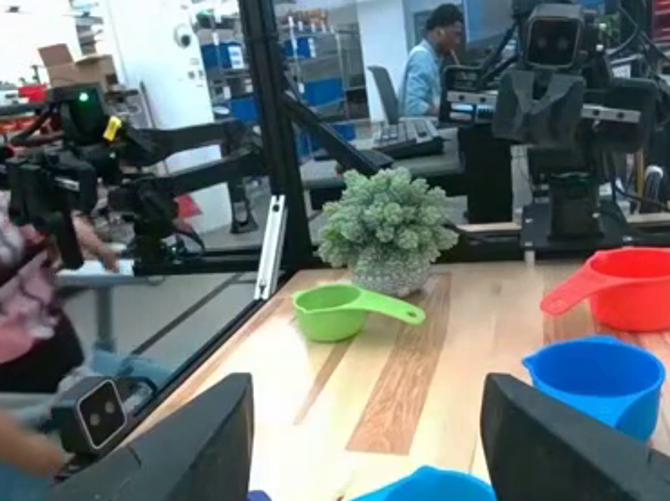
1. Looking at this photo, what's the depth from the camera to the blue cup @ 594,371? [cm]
39.3
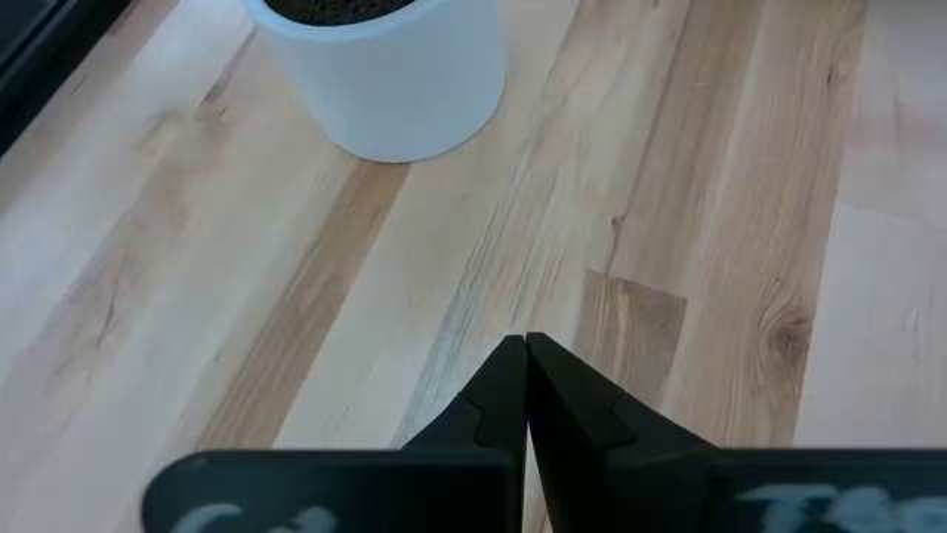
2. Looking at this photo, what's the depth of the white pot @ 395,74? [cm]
17.7
